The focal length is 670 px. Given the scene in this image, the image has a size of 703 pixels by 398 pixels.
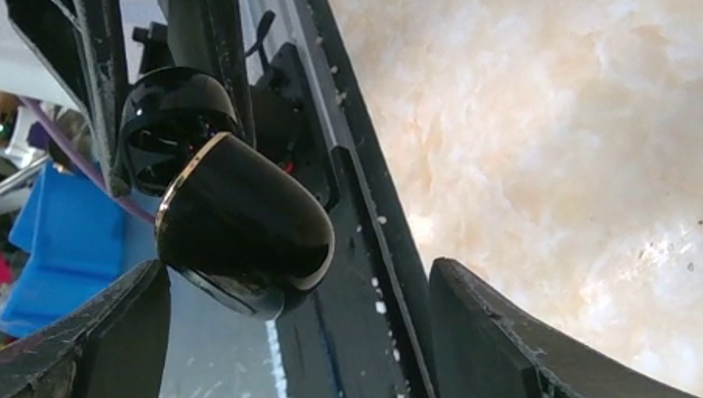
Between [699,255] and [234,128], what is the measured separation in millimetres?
228

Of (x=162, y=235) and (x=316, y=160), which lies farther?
(x=316, y=160)

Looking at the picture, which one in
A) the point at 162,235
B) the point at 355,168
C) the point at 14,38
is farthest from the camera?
the point at 355,168

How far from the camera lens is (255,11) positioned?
2.337 feet

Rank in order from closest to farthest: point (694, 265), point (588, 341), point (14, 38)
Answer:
point (694, 265) → point (588, 341) → point (14, 38)

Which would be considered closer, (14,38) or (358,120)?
(14,38)

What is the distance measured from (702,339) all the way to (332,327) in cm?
25.2

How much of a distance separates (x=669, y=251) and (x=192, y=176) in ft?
0.795

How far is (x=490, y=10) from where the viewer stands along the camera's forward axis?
416mm

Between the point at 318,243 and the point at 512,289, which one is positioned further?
the point at 512,289

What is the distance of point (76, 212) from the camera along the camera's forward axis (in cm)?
85.1

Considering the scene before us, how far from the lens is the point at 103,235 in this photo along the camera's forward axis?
0.866 m

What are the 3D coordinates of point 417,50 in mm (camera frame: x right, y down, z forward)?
(45, -104, 469)

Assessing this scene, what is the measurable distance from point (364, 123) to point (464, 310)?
1.289 ft

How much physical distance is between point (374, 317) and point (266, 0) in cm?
40.1

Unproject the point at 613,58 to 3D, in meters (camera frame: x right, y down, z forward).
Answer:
(0.129, -0.070, 0.335)

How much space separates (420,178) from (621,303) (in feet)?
0.534

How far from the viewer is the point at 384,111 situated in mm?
484

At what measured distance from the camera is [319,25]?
59.7cm

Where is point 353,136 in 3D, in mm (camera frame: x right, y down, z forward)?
(1, -48, 515)

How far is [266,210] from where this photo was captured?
0.114m

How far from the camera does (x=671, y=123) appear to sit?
0.303 metres

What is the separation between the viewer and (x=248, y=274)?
11.4 centimetres
